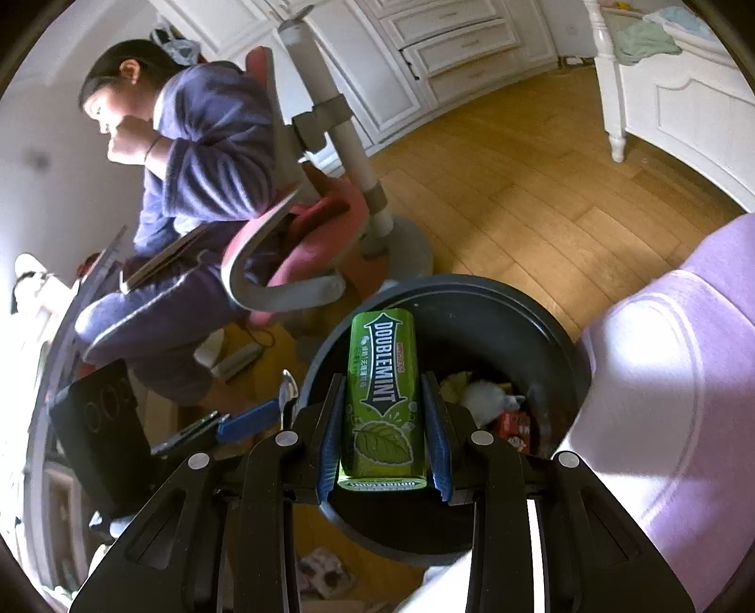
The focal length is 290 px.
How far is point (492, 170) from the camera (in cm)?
105.2
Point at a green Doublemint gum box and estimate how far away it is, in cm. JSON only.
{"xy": [382, 391], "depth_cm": 11.4}
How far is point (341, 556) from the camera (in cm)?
56.9
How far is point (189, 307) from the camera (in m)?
0.486
